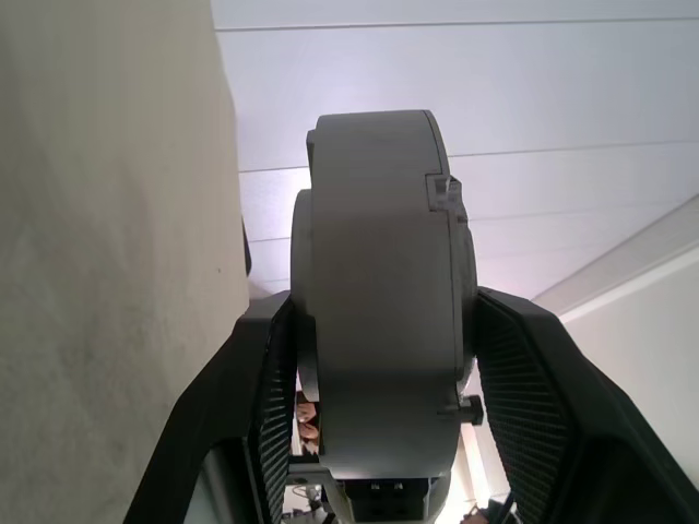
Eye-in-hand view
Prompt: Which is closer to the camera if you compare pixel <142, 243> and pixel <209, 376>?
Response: Pixel <209, 376>

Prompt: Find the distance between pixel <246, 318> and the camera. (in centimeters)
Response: 8.4 cm

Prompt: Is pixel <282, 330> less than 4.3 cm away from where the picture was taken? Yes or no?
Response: No

